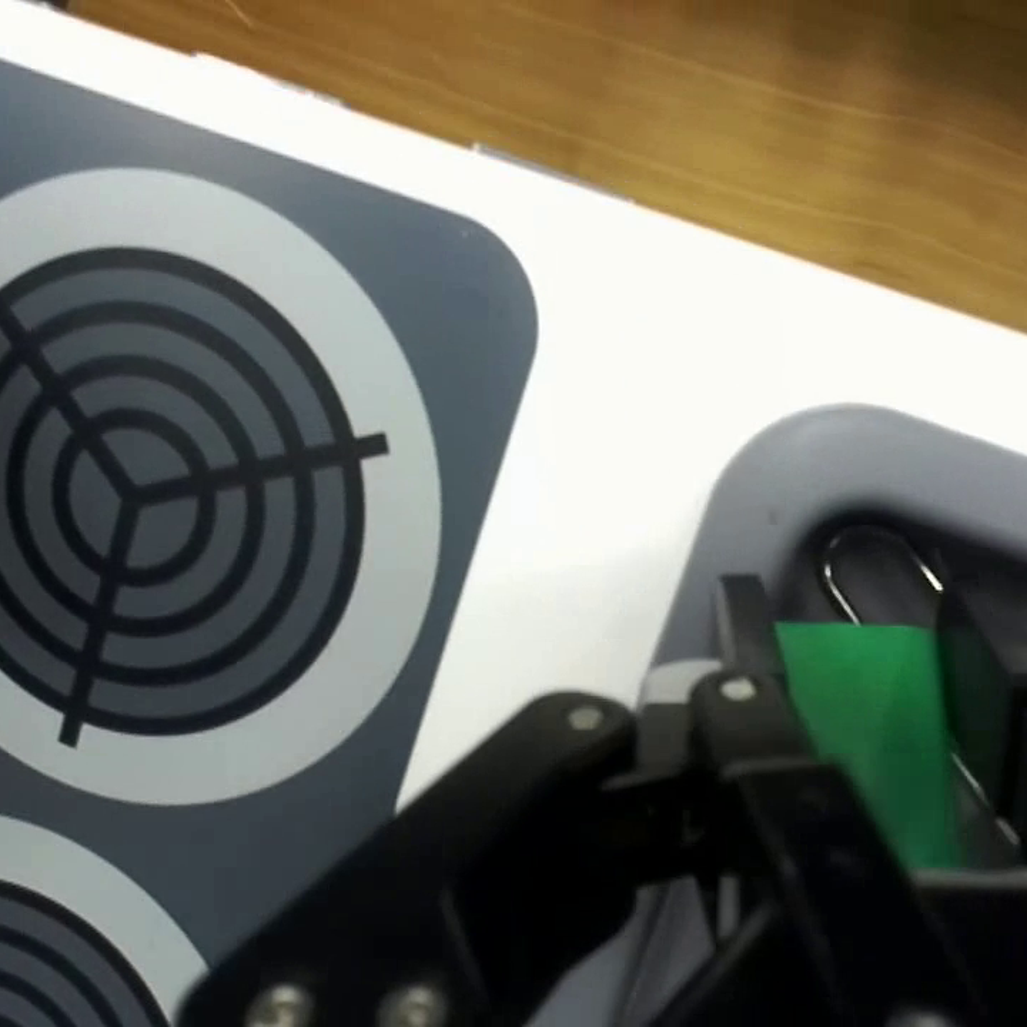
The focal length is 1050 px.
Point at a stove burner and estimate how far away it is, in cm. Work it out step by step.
Position in the image: (140, 451)
Opposite edges: (74, 744), (199, 263)
Apparent size = √((199 − 74)² + (744 − 263)²) = 497 px
True size ≈ 9.6 cm
Distance = focal length × true size ÷ apparent size = 1050 × 9.6 ÷ 497 = 20.3 cm
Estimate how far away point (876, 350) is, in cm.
17.1
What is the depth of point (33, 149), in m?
0.19
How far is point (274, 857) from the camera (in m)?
0.20
